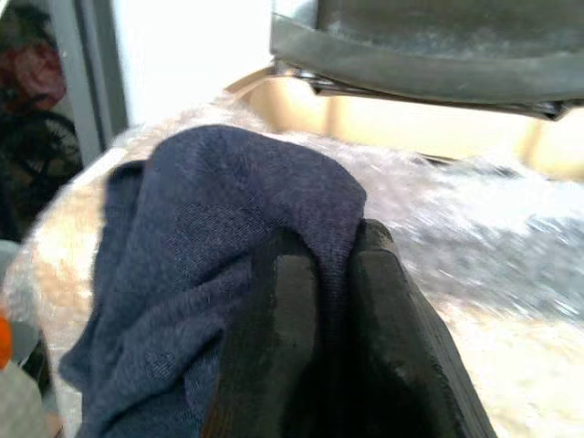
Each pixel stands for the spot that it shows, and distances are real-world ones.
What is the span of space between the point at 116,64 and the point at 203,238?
2.453 feet

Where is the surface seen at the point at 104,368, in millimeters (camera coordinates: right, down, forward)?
(-58, 48, 114)

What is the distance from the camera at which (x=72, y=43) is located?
25.56 inches

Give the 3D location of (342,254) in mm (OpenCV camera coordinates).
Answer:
(10, 8, 76)

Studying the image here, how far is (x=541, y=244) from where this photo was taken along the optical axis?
0.169 metres

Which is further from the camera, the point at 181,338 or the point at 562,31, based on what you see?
the point at 562,31

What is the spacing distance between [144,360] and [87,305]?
0.156 meters

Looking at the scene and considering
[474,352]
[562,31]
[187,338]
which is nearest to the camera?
[187,338]

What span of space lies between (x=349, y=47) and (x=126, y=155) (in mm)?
275

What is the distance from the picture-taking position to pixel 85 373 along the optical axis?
0.437 ft

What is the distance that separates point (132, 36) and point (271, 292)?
2.606 ft

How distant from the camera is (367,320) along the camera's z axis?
0.061 m

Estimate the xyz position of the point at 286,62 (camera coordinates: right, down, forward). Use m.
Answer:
(-0.006, -0.174, 0.422)

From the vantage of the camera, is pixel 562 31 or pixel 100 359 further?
pixel 562 31

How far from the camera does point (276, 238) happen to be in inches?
3.32

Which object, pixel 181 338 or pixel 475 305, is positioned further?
pixel 475 305

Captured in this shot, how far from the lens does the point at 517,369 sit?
0.487 feet

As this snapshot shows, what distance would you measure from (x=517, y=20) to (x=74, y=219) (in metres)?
0.444

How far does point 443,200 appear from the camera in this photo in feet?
0.577

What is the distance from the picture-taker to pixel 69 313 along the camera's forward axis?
219 mm

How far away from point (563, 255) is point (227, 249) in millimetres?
159

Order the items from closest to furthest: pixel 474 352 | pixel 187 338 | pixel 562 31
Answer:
1. pixel 187 338
2. pixel 474 352
3. pixel 562 31

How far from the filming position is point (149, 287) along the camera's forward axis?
104mm
